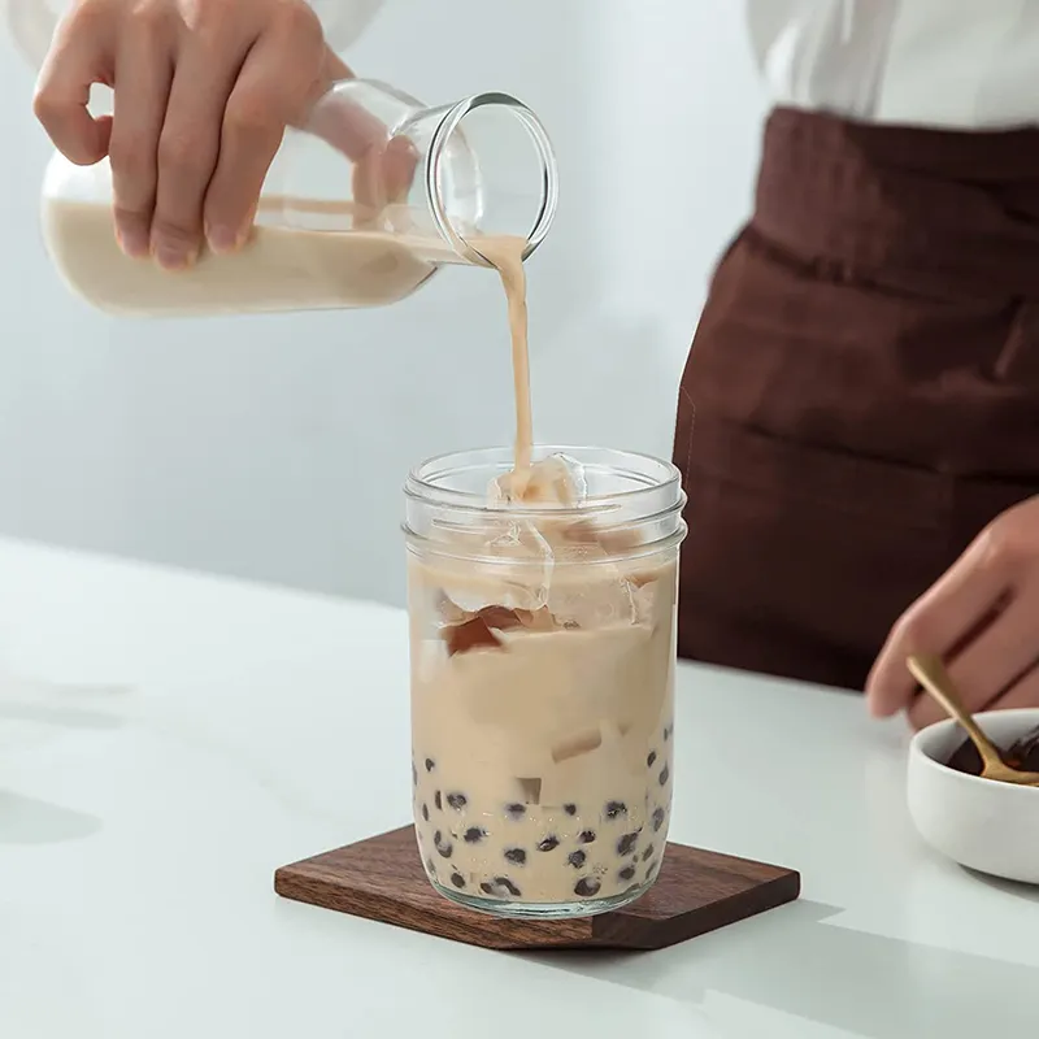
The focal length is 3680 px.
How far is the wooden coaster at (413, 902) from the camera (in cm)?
112.8
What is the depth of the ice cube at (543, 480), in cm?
109.4
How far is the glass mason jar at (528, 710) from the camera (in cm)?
108.4
